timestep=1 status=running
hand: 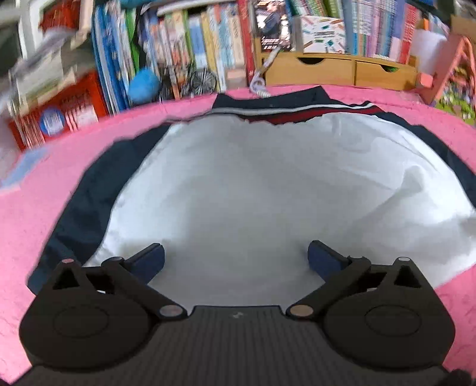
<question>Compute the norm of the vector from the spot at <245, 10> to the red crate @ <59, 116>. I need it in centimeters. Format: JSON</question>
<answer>{"value_cm": 50.5}</answer>
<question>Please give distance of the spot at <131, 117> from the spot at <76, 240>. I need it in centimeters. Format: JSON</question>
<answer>{"value_cm": 34.6}</answer>
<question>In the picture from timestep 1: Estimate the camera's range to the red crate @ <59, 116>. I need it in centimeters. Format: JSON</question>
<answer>{"value_cm": 40.1}</answer>
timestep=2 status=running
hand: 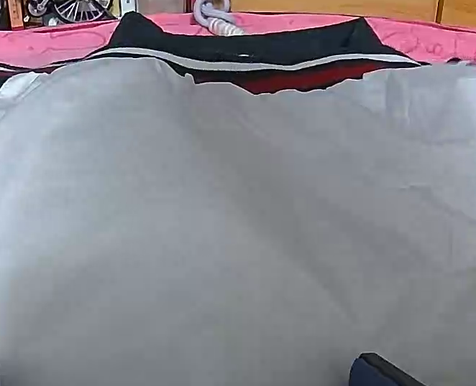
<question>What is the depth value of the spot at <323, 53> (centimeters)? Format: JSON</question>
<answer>{"value_cm": 32.2}</answer>
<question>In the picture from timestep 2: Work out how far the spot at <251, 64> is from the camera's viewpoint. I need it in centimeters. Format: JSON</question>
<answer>{"value_cm": 29.7}</answer>
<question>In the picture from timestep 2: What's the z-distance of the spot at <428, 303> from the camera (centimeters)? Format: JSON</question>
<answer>{"value_cm": 16.2}</answer>
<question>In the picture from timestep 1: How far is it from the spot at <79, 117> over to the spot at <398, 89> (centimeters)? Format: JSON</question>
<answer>{"value_cm": 83.6}</answer>
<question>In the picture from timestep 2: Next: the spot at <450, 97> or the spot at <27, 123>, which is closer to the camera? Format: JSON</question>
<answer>{"value": "spot at <27, 123>"}</answer>
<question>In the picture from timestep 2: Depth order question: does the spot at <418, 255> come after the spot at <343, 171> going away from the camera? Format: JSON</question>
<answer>{"value": false}</answer>
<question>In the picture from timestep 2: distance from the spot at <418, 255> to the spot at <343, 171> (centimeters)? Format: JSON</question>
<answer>{"value_cm": 4.8}</answer>
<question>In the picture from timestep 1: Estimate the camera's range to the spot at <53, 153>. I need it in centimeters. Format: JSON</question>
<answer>{"value_cm": 37.6}</answer>
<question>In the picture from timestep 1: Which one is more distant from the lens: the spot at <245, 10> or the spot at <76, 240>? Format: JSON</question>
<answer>{"value": "spot at <245, 10>"}</answer>
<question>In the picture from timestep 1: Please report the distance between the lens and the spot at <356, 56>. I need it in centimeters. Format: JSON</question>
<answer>{"value_cm": 41.4}</answer>
